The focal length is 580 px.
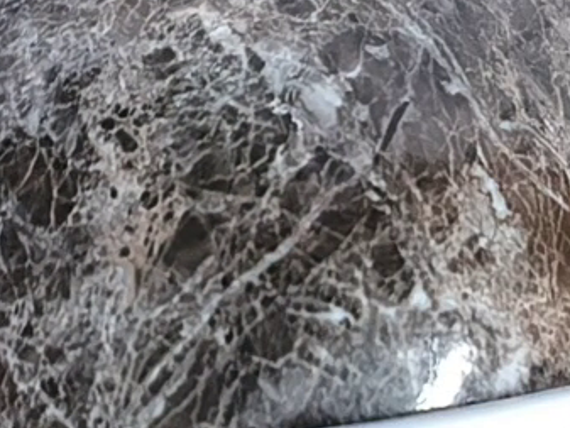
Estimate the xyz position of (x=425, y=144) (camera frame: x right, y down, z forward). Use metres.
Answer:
(0.035, -0.018, 0.142)

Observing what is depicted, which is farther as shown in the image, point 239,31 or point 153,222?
point 239,31

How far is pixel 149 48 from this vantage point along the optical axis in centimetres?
12.9

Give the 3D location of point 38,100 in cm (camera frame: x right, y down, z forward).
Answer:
(-5.3, -2.5, 11.7)

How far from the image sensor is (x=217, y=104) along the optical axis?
129 mm

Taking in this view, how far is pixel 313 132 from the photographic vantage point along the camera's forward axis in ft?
0.439

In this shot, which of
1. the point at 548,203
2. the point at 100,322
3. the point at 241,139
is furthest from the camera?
the point at 548,203

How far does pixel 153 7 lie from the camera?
132mm

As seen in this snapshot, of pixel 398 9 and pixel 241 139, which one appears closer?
pixel 241 139

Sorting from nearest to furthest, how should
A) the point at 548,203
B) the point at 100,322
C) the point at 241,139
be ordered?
the point at 100,322, the point at 241,139, the point at 548,203

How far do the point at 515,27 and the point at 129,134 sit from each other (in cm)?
12.4

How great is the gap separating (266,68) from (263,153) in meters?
0.023

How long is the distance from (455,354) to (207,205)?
2.56 inches

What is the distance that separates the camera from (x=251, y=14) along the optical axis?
14.0cm

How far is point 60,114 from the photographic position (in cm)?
11.8

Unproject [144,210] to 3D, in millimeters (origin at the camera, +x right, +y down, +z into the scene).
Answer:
(-29, -1, 116)

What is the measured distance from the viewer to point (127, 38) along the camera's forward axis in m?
0.128

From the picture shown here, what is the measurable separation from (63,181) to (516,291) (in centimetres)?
10.9

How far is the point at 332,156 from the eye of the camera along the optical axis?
0.436 feet

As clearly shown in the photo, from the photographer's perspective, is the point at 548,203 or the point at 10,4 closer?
the point at 10,4

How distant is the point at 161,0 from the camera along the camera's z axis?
5.27 inches

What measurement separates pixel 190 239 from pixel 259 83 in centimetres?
4.1

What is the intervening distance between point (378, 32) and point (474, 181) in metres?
0.047
